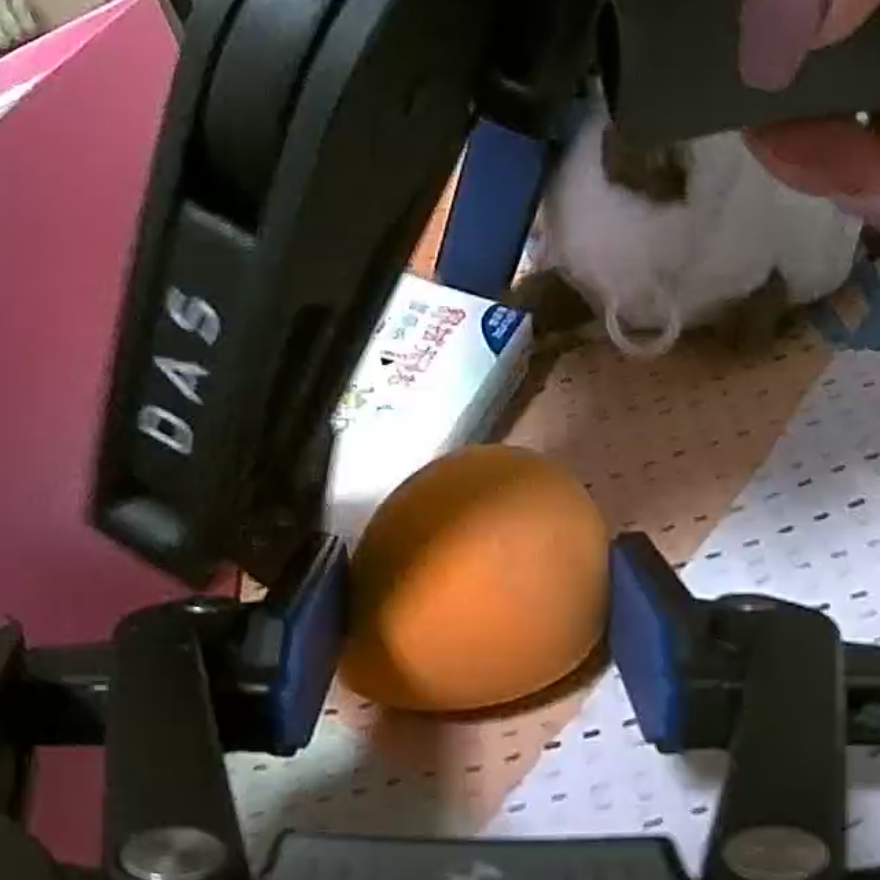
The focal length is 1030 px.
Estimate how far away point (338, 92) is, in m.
0.108
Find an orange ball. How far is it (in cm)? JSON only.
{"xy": [483, 564], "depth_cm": 14.3}
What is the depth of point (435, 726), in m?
0.162
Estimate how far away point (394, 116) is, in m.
0.120
